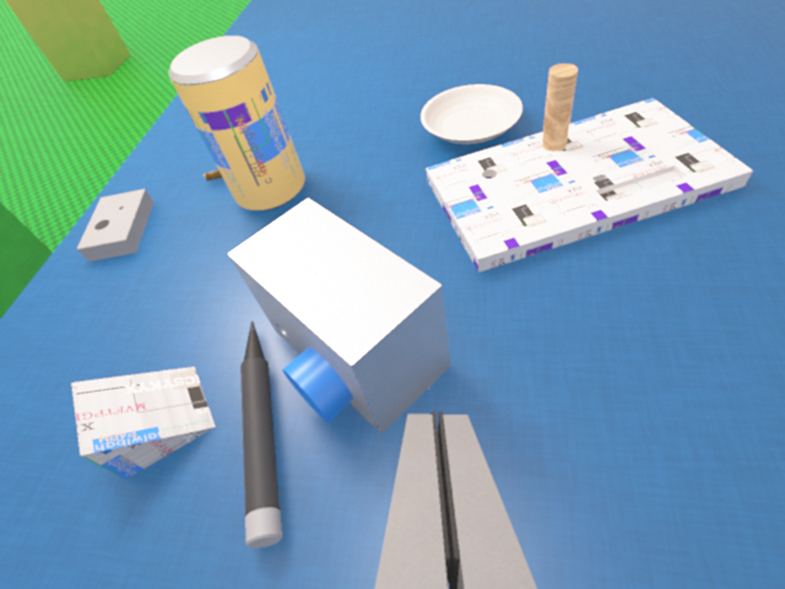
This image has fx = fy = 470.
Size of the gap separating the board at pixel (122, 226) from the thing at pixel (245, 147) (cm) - 8.4 centimeters
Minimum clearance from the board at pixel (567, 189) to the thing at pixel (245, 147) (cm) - 11.1 centimeters
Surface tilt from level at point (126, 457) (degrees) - 90°
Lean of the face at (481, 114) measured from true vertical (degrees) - 89°
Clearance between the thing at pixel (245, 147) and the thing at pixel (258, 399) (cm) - 12.4 centimeters
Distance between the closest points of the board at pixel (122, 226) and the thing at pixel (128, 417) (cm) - 14.8 centimeters
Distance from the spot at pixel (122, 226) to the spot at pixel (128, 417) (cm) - 20.3 centimeters
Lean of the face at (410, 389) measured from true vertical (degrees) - 0°
